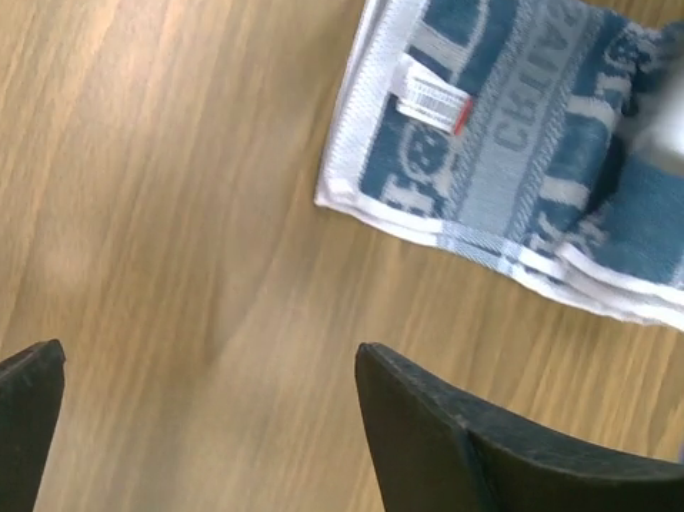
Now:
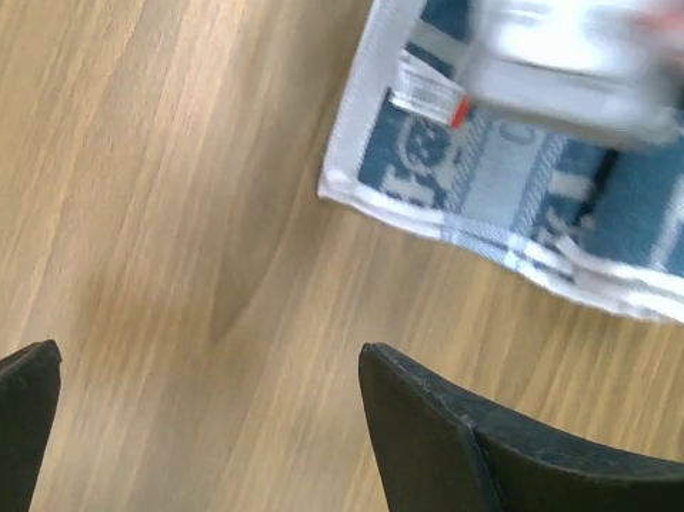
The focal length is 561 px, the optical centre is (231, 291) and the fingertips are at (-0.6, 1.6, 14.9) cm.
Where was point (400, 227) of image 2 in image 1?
[397, 235]
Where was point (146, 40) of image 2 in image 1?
[127, 30]
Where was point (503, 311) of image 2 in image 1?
[495, 315]
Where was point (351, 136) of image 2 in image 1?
[354, 144]
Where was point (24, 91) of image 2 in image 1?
out of view
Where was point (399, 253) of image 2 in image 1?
[395, 260]
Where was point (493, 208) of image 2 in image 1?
[488, 215]
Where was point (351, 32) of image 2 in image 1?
[347, 31]
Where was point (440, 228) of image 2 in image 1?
[437, 236]
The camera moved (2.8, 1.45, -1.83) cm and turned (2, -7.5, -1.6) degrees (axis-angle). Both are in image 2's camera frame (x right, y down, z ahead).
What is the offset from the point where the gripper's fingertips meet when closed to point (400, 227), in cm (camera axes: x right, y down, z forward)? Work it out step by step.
Match in image 1: (397, 235)
Lens distortion: small
Corrected for the turn = (397, 235) rotated by (-2, 7.5, 1.6) degrees = (481, 258)
Parallax in x = 481 - 400 = 81 px
Pixels from centre = 481 - 231 = 250 px
Depth = (focal length * move right - pixels from centre * move ahead) / parallax = (561 * 2.8 - 250 * (-1.83)) / 81 = (1570.8 - (-457.5)) / 81 = 2028.3 / 81 = 25.0 cm
Right of the camera = (x - centre x) * depth / focal length = (400 - 231) * 25.0 / 561 = 7.5 cm
Down from the camera = (y - centre y) * depth / focal length = (227 - 291) * 25.0 / 561 = -2.9 cm
Offset = (right, down, depth) - fingertips = (7.5, -2.9, 25.0) - (-0.6, 1.6, 14.9) = (8.1, -4.5, 10.1) cm
Would the fingertips close on that exact spot? no
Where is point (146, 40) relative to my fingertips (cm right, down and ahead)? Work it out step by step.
Match in image 1: (127, 30)
Lens distortion: small
Corrected for the turn = (127, 30) rotated by (-2, 7.5, 1.6) degrees = (209, 55)
Parallax in x = 209 - 146 = 63 px
Pixels from centre = 209 - 231 = -22 px
Depth = (focal length * move right - pixels from centre * move ahead) / parallax = (561 * 2.8 - (-22) * (-1.83)) / 63 = (1570.8 - 40.26) / 63 = 1530.54 / 63 = 24.3 cm
Right of the camera = (x - centre x) * depth / focal length = (146 - 231) * 24.3 / 561 = -3.7 cm
Down from the camera = (y - centre y) * depth / focal length = (40 - 291) * 24.3 / 561 = -10.9 cm
Offset = (right, down, depth) - fingertips = (-3.7, -10.9, 24.3) - (-0.6, 1.6, 14.9) = (-3.1, -12.5, 9.4) cm
Would the fingertips close on that exact spot? no
